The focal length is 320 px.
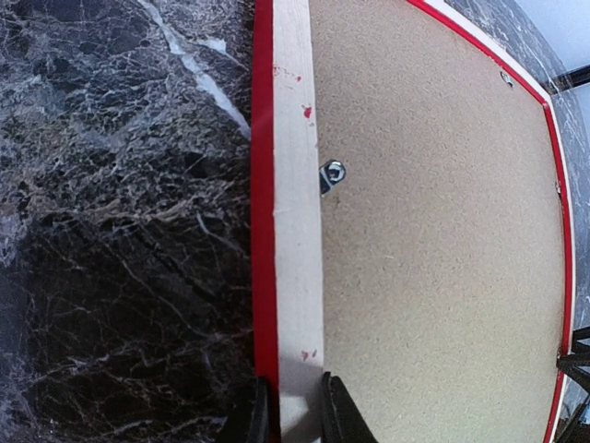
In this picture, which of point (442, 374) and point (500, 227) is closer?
point (442, 374)

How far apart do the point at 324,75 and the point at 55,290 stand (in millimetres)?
123

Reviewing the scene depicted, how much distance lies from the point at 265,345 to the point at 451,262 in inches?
3.84

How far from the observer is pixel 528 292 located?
17.3 centimetres

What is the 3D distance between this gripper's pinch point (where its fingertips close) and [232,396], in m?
0.022

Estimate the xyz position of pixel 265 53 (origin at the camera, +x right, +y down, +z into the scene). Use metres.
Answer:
(-0.008, -0.059, 0.100)

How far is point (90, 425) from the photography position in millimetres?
74

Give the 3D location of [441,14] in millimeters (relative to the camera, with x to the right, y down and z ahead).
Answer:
(102, -137, 160)

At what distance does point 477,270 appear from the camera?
145 mm

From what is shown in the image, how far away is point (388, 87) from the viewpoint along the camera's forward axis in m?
0.132

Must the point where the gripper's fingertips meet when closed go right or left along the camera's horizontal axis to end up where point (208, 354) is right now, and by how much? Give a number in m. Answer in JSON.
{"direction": "left", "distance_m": 0.028}

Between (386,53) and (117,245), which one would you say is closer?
(117,245)

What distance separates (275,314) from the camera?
8.6 centimetres

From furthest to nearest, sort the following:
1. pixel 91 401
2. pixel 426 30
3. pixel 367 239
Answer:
pixel 426 30 > pixel 367 239 > pixel 91 401

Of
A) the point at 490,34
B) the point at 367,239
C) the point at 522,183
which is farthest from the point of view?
the point at 490,34

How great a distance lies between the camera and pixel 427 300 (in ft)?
0.418

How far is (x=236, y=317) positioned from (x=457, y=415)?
5.34 inches

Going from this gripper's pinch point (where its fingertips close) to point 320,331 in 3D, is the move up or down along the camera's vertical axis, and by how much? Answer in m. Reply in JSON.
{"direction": "up", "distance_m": 0.022}

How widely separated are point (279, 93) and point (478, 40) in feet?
0.614

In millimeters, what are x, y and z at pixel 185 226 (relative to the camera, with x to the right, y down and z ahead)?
(-32, 1, 97)

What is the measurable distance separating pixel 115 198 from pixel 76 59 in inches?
2.11

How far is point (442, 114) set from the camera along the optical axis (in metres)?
0.145

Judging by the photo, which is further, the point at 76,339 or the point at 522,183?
the point at 522,183

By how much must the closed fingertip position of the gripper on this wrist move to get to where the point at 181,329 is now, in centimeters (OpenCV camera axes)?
(-3.6, -2.0, 0.0)

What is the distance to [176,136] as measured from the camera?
0.322 ft

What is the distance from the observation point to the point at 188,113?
0.101m

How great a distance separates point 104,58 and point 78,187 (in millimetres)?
47
